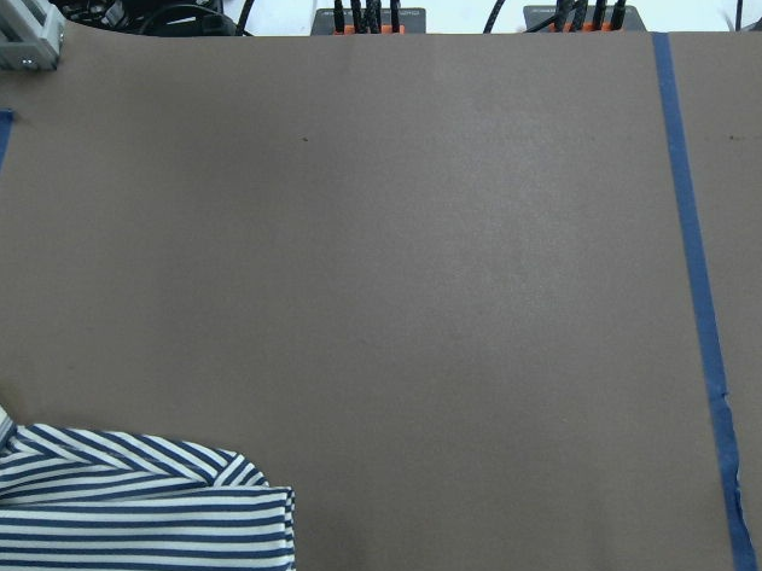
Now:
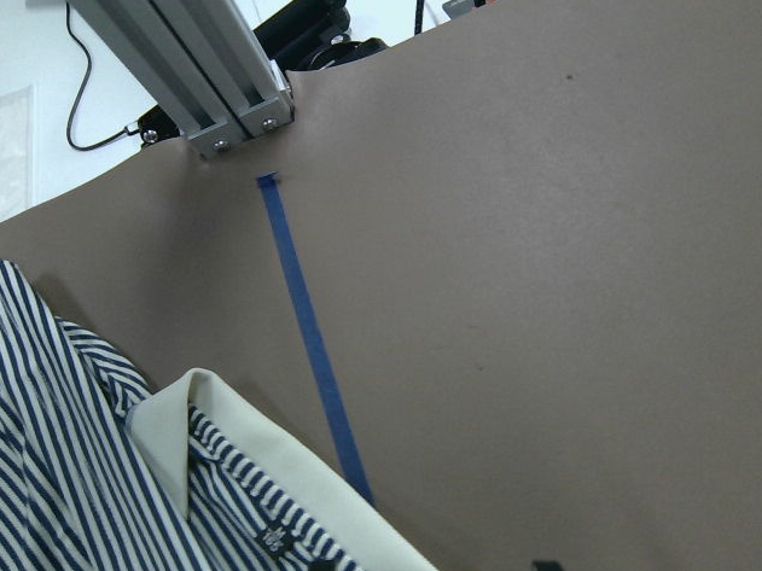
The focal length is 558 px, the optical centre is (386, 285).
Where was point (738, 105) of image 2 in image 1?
[411, 231]
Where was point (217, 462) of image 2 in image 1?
out of view
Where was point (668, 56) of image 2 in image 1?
[390, 160]
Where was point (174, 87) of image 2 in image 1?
out of view
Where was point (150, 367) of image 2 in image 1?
out of view
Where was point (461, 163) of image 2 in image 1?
[170, 177]
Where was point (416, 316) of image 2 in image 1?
[49, 298]
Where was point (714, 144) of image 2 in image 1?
[370, 256]
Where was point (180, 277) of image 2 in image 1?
out of view
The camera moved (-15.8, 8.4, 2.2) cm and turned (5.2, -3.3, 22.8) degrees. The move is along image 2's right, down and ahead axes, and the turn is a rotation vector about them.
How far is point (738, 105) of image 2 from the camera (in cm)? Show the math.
Match in image 1: (411, 231)
Lens distortion: small
Corrected for the turn = (411, 231) rotated by (-5.2, 3.3, -22.8) degrees = (429, 269)
Parallax in x = 429 - 738 = -309 px
Pixels from centre = 429 - 386 = 43 px
Depth = (focal length * move right - pixels from centre * move ahead) / parallax = (558 * (-15.8) - 43 * 2.2) / (-309) = (-8816.4 - 94.6) / (-309) = -8911 / (-309) = 28.8 cm
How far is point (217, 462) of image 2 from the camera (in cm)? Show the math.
Match in image 1: out of view, so can't triangulate
Depth ~ 27.5 cm
